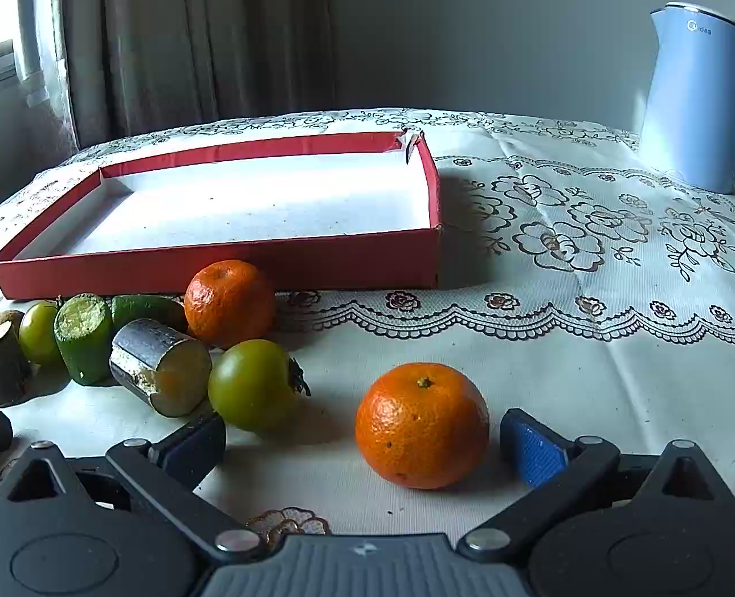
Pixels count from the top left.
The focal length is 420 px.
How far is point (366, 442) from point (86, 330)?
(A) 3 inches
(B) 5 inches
B
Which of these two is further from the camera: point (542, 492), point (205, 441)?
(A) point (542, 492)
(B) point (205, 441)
B
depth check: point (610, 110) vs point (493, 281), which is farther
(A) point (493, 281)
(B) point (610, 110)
B
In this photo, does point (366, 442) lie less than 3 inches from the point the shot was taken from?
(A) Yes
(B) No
B
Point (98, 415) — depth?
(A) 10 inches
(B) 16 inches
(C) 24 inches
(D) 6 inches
D
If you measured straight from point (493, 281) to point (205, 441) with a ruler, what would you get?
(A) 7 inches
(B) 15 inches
A
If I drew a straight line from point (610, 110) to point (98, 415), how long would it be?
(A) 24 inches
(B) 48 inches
B
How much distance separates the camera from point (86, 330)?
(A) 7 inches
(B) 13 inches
A
